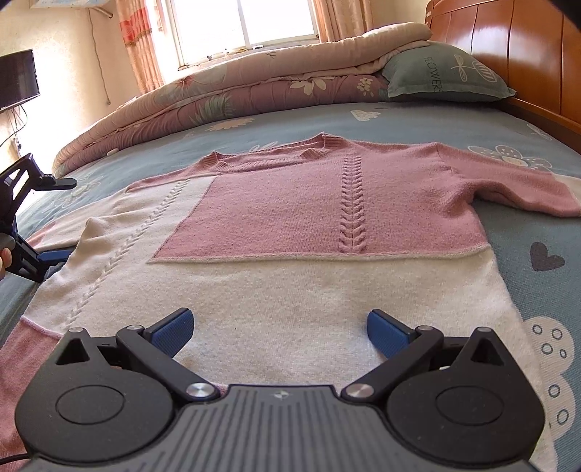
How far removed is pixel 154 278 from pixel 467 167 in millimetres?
348

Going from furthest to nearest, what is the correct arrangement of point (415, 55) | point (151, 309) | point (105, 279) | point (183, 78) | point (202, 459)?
point (183, 78) → point (415, 55) → point (105, 279) → point (151, 309) → point (202, 459)

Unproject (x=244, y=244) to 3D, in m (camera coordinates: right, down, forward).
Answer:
(-0.029, -0.005, 0.219)

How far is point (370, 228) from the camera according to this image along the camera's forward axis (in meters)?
0.204

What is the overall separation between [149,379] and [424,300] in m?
0.145

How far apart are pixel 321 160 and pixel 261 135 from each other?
248mm

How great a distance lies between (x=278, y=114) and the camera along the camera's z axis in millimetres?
726

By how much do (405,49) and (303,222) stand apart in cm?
84.0

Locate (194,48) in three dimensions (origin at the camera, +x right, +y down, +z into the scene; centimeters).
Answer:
(-83.6, -196.0, 200.4)

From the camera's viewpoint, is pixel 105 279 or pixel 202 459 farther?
pixel 105 279

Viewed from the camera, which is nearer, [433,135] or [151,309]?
[151,309]

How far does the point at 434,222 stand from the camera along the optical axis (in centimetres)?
19.5

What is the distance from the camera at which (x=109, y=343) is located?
76 millimetres

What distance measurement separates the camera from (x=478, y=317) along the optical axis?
0.121m

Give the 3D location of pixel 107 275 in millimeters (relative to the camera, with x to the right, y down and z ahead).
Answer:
(-166, 25, 223)

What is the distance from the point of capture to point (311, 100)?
773mm

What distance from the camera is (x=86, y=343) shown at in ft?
0.217

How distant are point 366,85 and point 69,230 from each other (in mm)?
866

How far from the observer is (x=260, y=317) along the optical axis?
6.22 inches

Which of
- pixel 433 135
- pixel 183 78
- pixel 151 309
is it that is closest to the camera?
pixel 151 309

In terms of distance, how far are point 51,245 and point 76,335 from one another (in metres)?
0.374

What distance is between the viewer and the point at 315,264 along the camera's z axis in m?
0.186

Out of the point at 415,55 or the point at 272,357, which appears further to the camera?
the point at 415,55
